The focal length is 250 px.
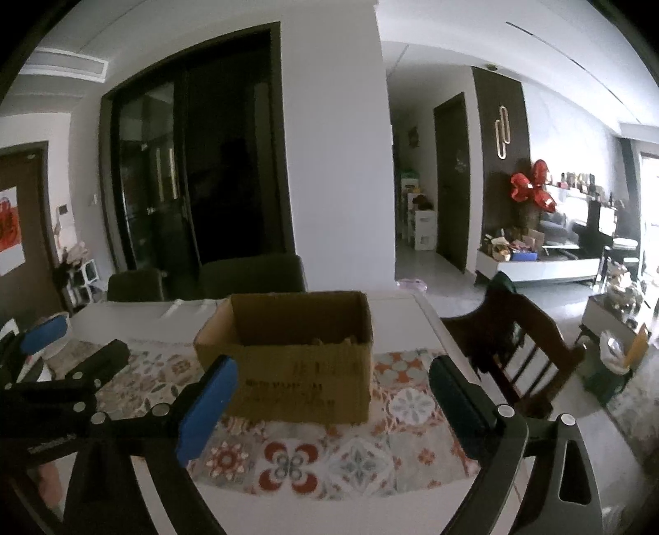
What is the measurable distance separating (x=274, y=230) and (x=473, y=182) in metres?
2.04

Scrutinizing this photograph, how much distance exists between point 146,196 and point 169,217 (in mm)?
280

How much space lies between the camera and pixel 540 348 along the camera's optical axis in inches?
15.36

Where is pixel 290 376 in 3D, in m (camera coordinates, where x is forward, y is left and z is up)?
(0.292, 0.053, -0.113)

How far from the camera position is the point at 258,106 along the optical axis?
1.28 meters

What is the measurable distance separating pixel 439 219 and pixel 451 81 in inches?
74.89

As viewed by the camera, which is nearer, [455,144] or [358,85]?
[358,85]

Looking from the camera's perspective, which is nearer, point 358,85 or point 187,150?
point 358,85

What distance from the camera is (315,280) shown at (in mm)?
1567

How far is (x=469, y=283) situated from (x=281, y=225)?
201.6cm

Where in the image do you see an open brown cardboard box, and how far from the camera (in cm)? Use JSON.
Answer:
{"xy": [296, 370], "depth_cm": 28.7}

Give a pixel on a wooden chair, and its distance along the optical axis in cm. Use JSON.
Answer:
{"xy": [523, 341], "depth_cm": 47.9}

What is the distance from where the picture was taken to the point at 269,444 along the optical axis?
30.1 centimetres

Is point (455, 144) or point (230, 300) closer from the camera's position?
point (230, 300)

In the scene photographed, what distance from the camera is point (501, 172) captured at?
1.92 metres

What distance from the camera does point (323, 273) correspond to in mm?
1551

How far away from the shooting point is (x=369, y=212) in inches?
55.57

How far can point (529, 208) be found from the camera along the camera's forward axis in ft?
6.29

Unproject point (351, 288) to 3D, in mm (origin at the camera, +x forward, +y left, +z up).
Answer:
(1597, -110, -34)
